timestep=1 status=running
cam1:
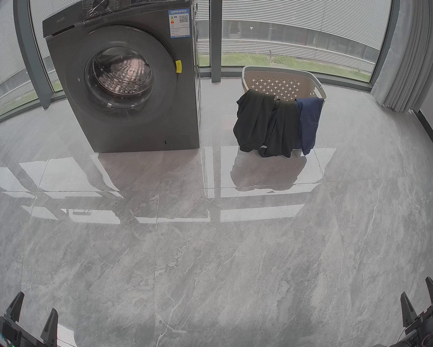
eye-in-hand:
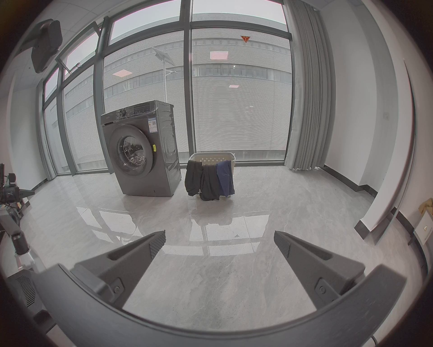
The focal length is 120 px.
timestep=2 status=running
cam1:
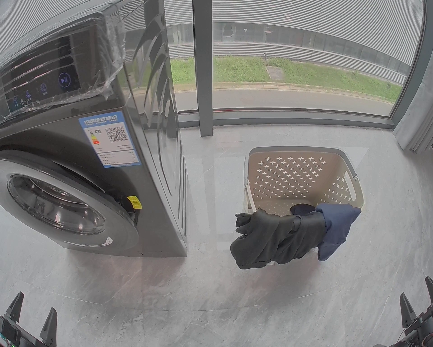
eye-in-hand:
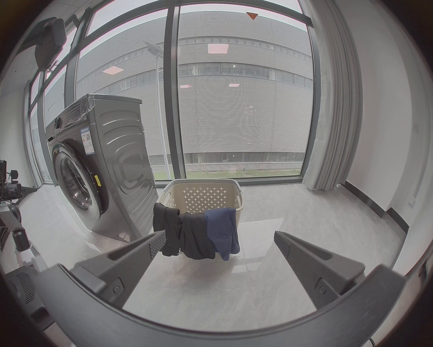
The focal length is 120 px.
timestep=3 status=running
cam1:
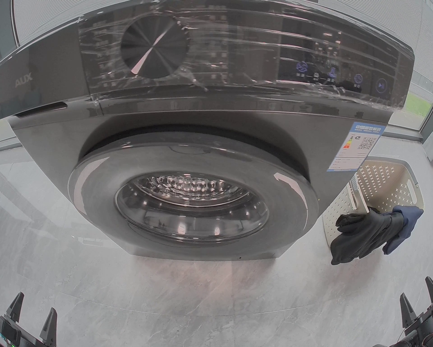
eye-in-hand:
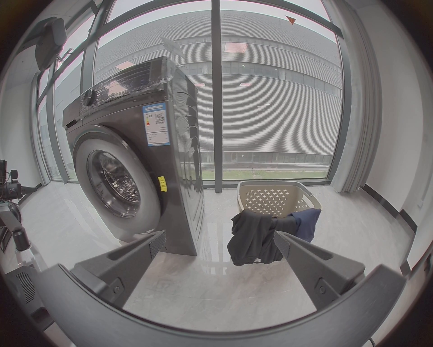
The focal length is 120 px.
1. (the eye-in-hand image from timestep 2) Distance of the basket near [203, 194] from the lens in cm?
About 69.3 cm.
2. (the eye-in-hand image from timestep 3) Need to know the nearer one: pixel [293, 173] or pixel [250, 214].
Closer: pixel [250, 214]
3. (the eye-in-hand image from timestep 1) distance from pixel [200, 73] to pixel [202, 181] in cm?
About 139.0 cm apart.
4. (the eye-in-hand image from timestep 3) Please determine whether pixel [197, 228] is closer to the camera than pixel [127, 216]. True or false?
False.
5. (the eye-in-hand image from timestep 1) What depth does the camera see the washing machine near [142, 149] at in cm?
Maybe 88.9 cm.
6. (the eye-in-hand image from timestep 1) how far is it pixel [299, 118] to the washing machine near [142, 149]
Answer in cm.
My estimate is 179.5 cm.
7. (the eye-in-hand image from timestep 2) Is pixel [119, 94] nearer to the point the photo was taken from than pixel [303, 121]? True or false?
True.
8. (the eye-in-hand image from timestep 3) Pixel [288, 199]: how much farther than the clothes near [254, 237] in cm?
It's 24.5 cm deeper.
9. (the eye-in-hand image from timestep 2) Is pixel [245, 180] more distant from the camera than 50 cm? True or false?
True.
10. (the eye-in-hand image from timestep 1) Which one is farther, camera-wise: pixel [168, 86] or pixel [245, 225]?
Pixel [168, 86] is deeper.
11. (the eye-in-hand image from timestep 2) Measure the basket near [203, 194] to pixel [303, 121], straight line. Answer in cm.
I'd say 130.5 cm.
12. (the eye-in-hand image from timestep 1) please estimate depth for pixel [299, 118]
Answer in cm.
It's about 123.9 cm away.
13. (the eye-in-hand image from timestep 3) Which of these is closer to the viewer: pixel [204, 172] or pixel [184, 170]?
Pixel [184, 170] is closer to the camera.
